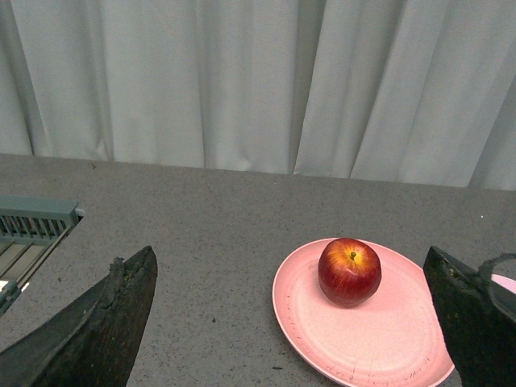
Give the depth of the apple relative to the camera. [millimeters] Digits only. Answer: 381
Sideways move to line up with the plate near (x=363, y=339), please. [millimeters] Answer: right: 115
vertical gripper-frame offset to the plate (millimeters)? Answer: down: 267
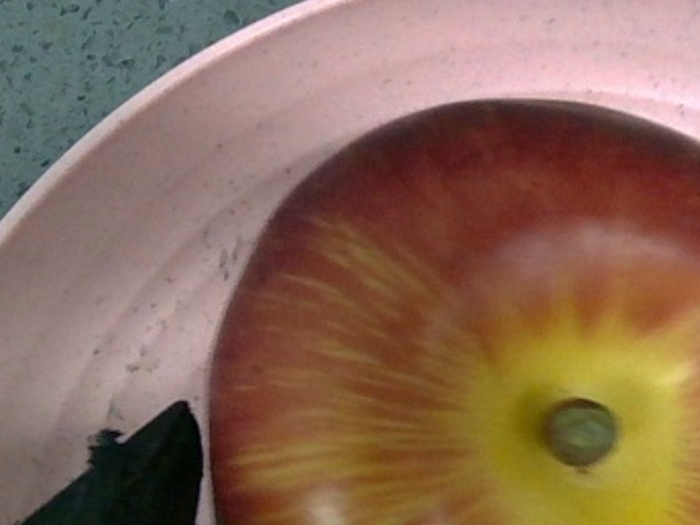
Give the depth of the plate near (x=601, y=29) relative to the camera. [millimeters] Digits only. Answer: 141
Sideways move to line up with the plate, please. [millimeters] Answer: right: 18
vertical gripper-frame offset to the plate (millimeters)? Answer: up: 35
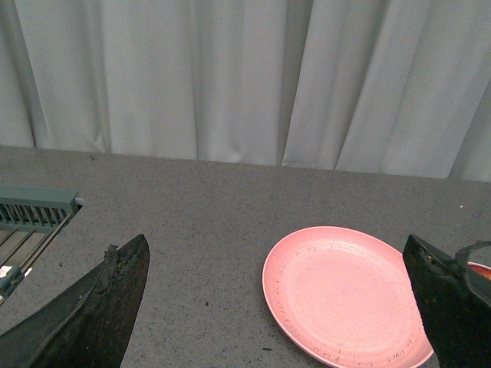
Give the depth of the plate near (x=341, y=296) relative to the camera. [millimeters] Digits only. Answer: 410
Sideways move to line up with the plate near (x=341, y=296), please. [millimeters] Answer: right: 120
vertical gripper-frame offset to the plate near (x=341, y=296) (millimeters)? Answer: down: 264
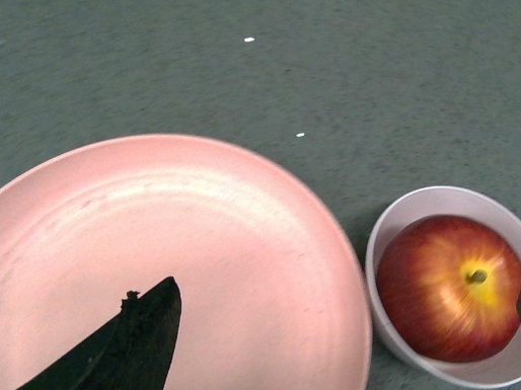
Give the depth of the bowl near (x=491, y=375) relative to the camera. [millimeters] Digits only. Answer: 213
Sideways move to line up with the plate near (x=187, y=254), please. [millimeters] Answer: left: 82
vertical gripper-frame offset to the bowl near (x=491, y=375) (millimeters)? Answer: down: 112
